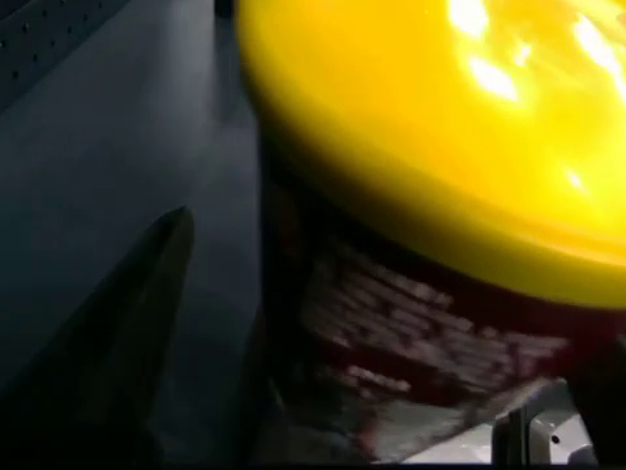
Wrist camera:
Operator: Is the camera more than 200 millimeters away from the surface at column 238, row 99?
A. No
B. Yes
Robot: B. Yes
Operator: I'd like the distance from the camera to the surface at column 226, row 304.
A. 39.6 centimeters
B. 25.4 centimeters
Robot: B. 25.4 centimeters
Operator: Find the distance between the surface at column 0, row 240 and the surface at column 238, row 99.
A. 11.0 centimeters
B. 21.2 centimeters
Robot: B. 21.2 centimeters
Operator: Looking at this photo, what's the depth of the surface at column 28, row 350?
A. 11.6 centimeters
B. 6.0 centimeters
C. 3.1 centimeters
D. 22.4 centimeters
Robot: D. 22.4 centimeters
